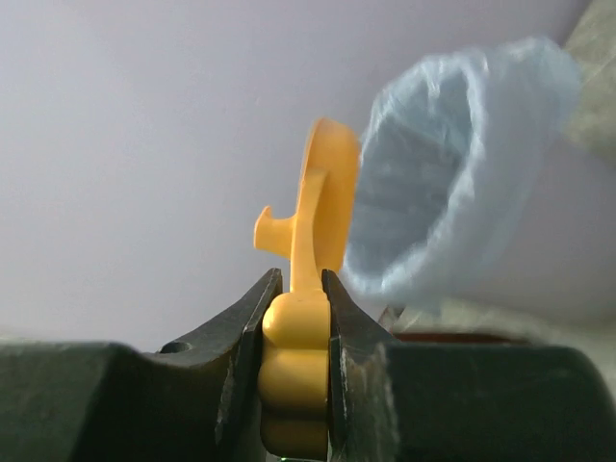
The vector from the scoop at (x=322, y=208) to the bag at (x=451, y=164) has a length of 34 cm.
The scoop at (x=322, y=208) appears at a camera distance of 19 cm.
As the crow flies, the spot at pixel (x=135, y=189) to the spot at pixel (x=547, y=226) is 59 cm.
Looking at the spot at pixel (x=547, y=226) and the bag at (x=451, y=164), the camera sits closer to the spot at pixel (x=547, y=226).
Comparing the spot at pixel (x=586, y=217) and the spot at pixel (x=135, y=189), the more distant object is the spot at pixel (x=135, y=189).
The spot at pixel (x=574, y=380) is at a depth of 3 cm.
